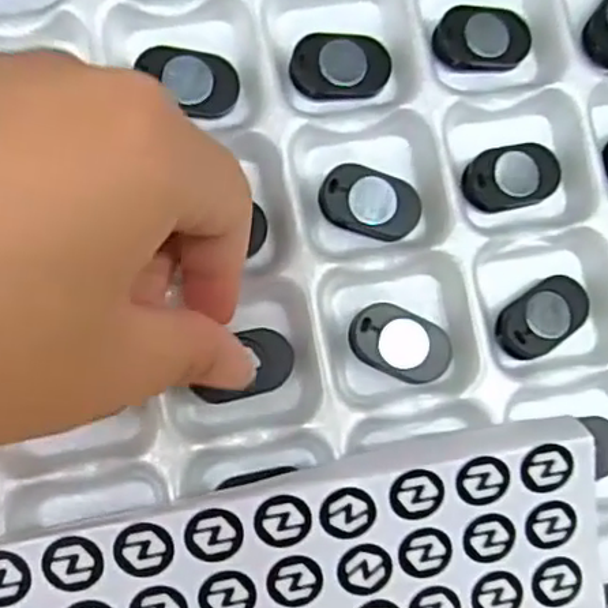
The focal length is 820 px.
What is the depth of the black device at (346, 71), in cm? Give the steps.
Edge pixels: (289, 66), (391, 66)
Real span ≈ 3.0 cm
Span in the image = 391 - 289 = 102 px
Distance from the camera = focal length · real span / span in the image = 820 · 3.0 / 102 = 24.1 cm
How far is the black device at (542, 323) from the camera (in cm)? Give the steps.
Edge pixels: (502, 349), (580, 285)
Real span ≈ 2.9 cm
Span in the image = √((580 - 502)² + (349 - 285)²) = 101 px
Distance from the camera = focal length · real span / span in the image = 820 · 2.9 / 101 = 23.5 cm
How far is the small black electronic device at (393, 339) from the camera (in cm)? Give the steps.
Edge pixels: (351, 321), (448, 367)
Real span ≈ 3.0 cm
Span in the image = √((448 - 351)² + (367 - 321)²) = 107 px
Distance from the camera = focal length · real span / span in the image = 820 · 3.0 / 107 = 23.0 cm
